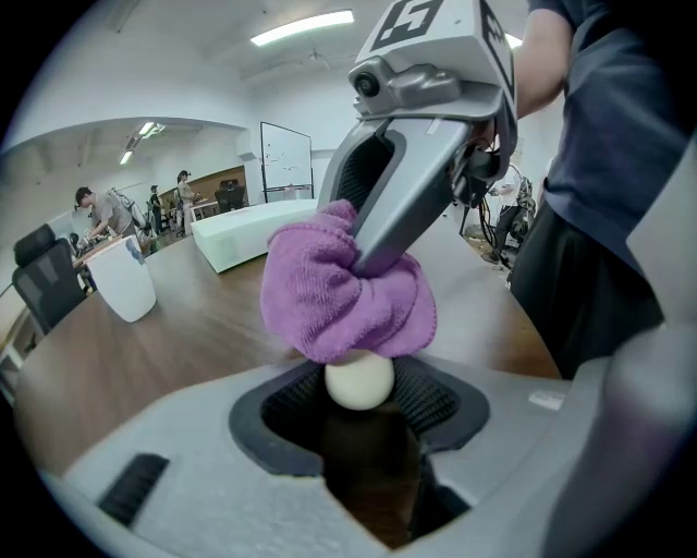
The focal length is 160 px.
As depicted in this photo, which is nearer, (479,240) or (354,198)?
(354,198)

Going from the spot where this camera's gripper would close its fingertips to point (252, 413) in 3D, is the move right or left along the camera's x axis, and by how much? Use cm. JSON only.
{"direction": "left", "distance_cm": 3.4}

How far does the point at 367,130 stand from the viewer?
0.108m

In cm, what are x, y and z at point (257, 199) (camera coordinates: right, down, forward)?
(-210.6, -163.0, 308.8)

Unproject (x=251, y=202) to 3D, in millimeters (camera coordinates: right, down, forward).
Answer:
(-2300, -1619, 3127)

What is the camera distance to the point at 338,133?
7.905ft

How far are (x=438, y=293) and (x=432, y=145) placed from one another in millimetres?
158

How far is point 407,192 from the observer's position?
83 mm

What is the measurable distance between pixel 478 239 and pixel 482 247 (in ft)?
0.681

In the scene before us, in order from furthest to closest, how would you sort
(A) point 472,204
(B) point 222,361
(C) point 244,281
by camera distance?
(C) point 244,281 > (A) point 472,204 > (B) point 222,361

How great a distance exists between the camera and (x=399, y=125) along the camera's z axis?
93 mm

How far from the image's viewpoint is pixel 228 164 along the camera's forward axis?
2.733 metres

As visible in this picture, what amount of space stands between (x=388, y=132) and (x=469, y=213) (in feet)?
11.414

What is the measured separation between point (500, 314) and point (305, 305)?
0.208 m

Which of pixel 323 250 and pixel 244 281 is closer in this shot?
pixel 323 250

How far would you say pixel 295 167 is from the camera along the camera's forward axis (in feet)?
7.718

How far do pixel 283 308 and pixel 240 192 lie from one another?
10.703ft

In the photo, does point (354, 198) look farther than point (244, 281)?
No

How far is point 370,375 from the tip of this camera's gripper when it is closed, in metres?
0.046

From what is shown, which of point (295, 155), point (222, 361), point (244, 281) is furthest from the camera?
point (295, 155)

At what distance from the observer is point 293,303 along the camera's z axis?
0.258ft

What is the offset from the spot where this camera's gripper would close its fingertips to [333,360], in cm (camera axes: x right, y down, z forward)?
(-1.8, -1.3, -3.7)

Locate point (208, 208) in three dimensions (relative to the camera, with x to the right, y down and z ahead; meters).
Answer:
(-3.306, -1.501, 2.846)

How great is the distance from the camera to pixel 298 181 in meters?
2.550

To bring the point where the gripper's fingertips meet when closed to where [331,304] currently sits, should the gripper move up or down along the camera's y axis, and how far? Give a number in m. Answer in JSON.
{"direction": "up", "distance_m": 0.039}

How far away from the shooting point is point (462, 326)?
0.459 feet

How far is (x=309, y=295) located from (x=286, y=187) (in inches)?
111.81
